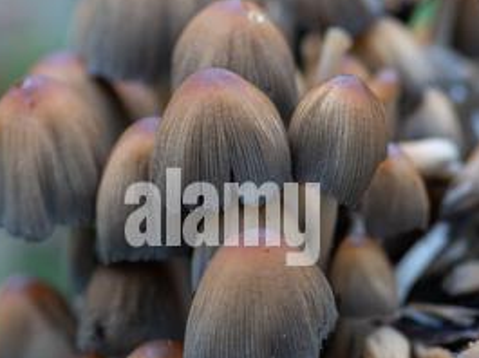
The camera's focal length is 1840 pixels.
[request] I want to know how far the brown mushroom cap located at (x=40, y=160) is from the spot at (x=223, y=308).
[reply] About 5.4cm
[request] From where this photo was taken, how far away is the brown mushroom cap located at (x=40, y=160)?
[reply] About 31.3cm
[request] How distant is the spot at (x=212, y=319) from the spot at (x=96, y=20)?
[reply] About 7.9cm
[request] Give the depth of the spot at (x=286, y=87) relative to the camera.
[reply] About 30.1cm
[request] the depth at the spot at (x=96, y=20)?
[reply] About 33.2cm
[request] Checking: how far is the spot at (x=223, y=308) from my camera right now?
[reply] About 27.6cm
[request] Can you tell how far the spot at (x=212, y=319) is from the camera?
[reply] About 27.6cm
